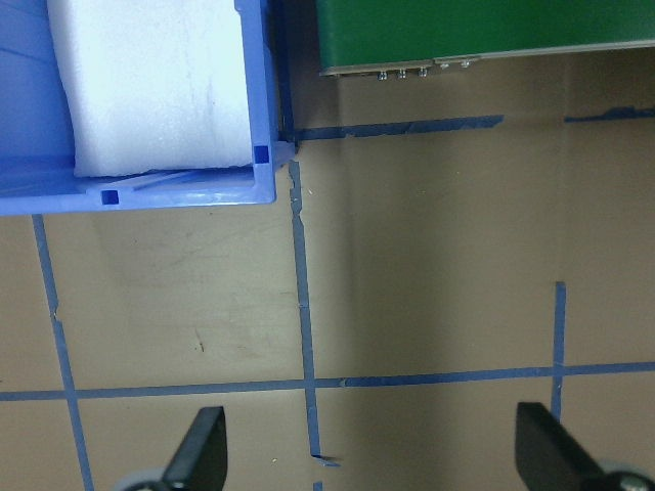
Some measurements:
Left/right offset of the blue bin @ <39, 183> with respect to the end effector (metres)? A rough figure will do.
=> Left by 0.23 m.
How much more forward travel do the fingers need to be level with the blue bin @ <39, 183> (metres)? A rough figure will do.
=> About 0.21 m.
What is the vertical displacement of the blue bin @ <39, 183> from the gripper axis in the gripper's own frame (metres)? A rough figure will do.
=> Up by 0.08 m.
